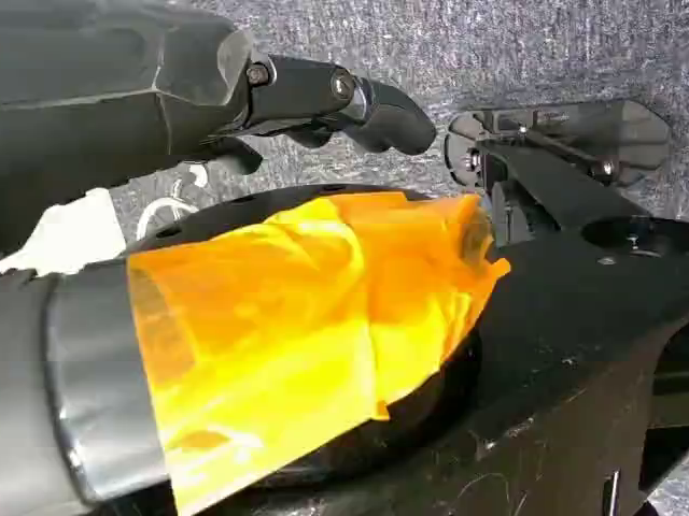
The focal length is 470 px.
The estimated depth of point (565, 112) from the camera is 51 cm.
Between point (603, 369) and point (515, 87), the lens is nearest to point (603, 369).
The photo places point (463, 450) at a depth of 11 cm.
Point (515, 87) and point (463, 450) sit about 52 cm from each other.
The distance separating point (510, 218) and point (603, 369) is roughly 20 cm.
Measured in 3D, the distance from point (565, 112) to point (467, 415) is 49 cm.
